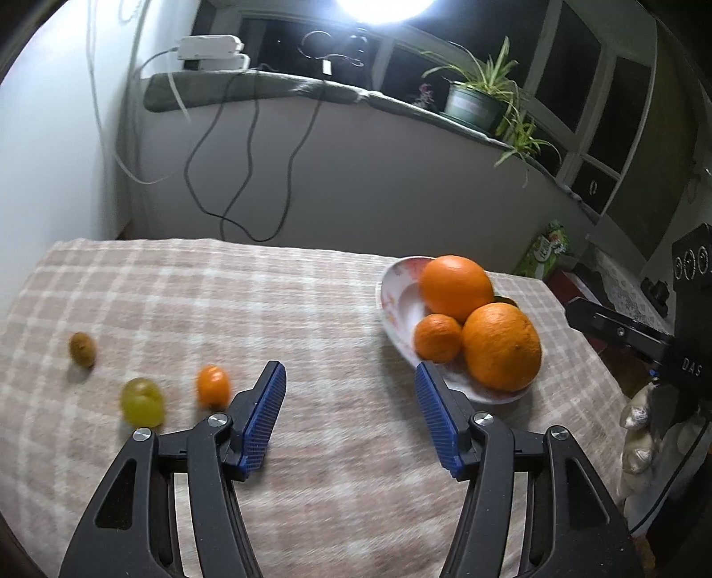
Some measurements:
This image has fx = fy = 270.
Q1. How far apart, point to point, are the floral plate at pixel (394, 303) and point (324, 68)?
A1. 47 cm.

Q2. Looking at this photo, what's the depth of the green grape at pixel (141, 402)?
A2. 12 cm.

Q3. depth check: the floral plate at pixel (394, 303) vs the green packet at pixel (545, 253), which is farther
A3. The green packet.

Q4. Let me check the distance from the potted plant at pixel (474, 105) to the green grape at pixel (141, 402).
A4. 78 cm.

Q5. Which is closer to where the photo was taken from, the potted plant at pixel (474, 105) or the checked cloth at pixel (222, 289)?
A5. The checked cloth.

Q6. does point (324, 68) sit further than 20 cm away from the lens
A6. Yep.

